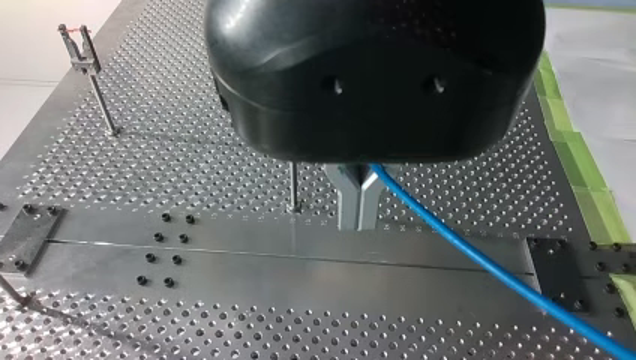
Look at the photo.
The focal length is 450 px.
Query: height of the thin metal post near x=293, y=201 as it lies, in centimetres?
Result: About 5.4 centimeters
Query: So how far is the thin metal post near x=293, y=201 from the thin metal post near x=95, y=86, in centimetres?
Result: About 31.3 centimeters
